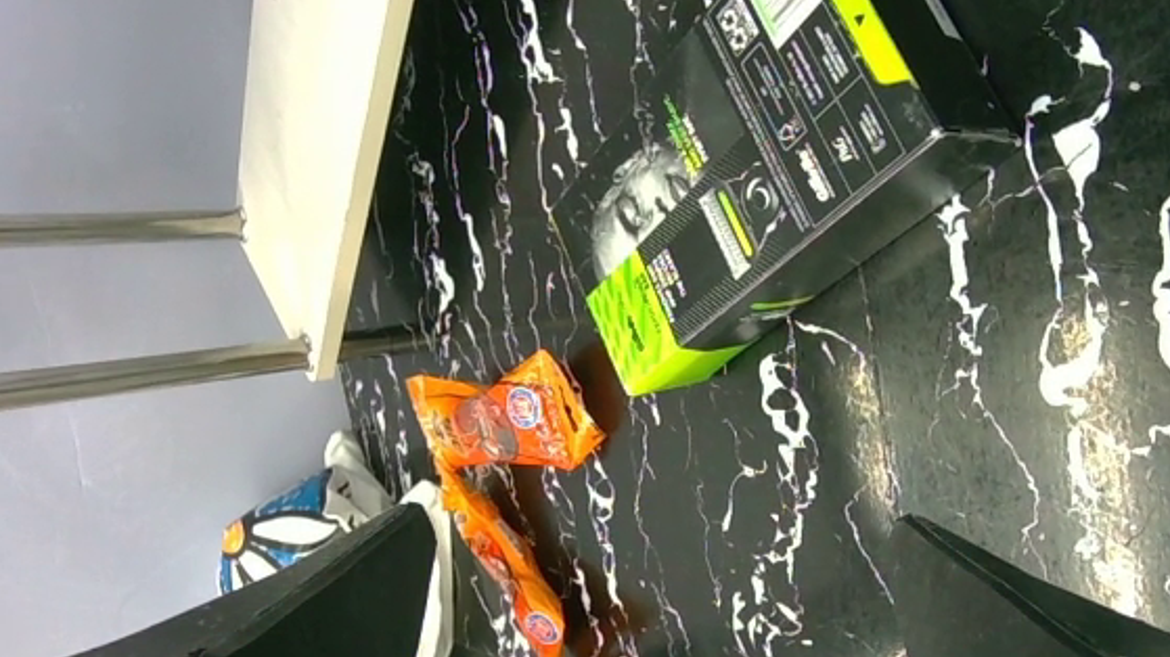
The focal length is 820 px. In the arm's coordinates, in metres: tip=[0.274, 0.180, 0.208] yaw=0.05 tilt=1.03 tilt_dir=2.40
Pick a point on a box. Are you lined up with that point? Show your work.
Box: pixel (823, 111)
Spot straight below the gripper: (1099, 394)
Offset right in the image ≈ -0.072 m
Offset up in the image ≈ 0.092 m
Image right, in the arm's axes = (cos(yaw), sin(yaw)) = (cos(0.05), sin(0.05)) = (0.999, 0.050)
Image up, in the arm's axes = (-sin(yaw), cos(yaw)) = (-0.050, 0.999)
Move = offset right × image right + offset up × image up = -0.072 × (0.999, 0.050) + 0.092 × (-0.050, 0.999) = (-0.077, 0.088) m
New position = tip + move = (0.274, 0.180) + (-0.077, 0.088) = (0.197, 0.268) m
Distance to move = √((-0.077)² + 0.088²) = 0.117 m
Lined up (within 0.02 m)? 0.117 ≥ 0.02, so no
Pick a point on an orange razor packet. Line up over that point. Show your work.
Orange razor packet: pixel (501, 551)
Spot straight below the gripper: (1099, 394)
Offset right in the image ≈ -0.362 m
Offset up in the image ≈ -0.154 m
Image right, in the arm's axes = (cos(yaw), sin(yaw)) = (cos(0.05), sin(0.05)) = (0.999, 0.050)
Image up, in the arm's axes = (-sin(yaw), cos(yaw)) = (-0.050, 0.999)
Move = offset right × image right + offset up × image up = -0.362 × (0.999, 0.050) + (-0.154) × (-0.050, 0.999) = (-0.354, -0.172) m
New position = tip + move = (0.274, 0.180) + (-0.354, -0.172) = (-0.080, 0.008) m
Distance to move = √((-0.354)² + (-0.172)²) = 0.394 m
Lined up to begin with (within 0.02 m)? 0.394 ≥ 0.02, so no
